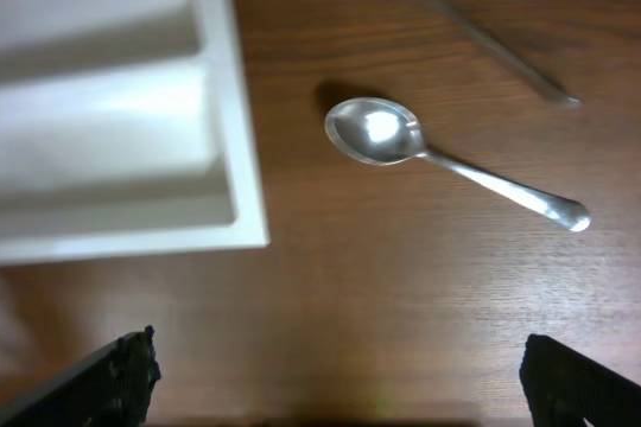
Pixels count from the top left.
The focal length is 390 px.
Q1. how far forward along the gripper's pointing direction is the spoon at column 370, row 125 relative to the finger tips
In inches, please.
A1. 7.3

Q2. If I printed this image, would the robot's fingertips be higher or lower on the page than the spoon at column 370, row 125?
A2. lower

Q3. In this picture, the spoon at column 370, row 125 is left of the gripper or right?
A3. right

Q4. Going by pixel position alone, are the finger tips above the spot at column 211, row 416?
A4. yes

